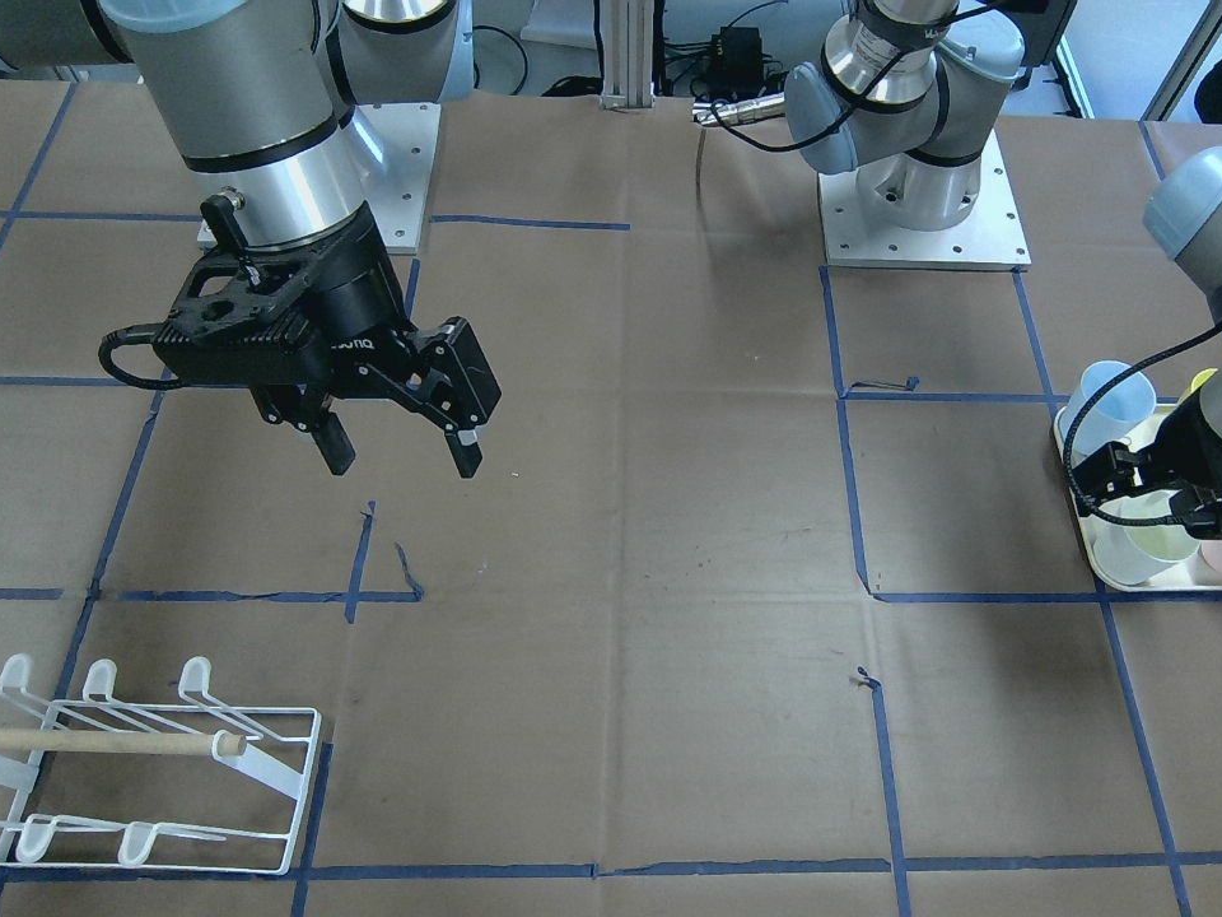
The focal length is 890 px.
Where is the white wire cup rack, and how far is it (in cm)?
(241, 811), 74.1 cm
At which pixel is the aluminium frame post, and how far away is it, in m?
(628, 24), 1.091 m
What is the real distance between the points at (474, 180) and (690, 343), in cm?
36.8
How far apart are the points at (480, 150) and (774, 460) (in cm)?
57.6
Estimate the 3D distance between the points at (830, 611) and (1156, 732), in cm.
31.2
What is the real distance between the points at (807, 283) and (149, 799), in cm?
83.3
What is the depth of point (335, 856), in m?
0.726
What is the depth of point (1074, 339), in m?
1.036
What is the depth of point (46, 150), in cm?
110.8
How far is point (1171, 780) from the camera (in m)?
0.795
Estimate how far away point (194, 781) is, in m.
0.748
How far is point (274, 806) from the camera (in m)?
0.745
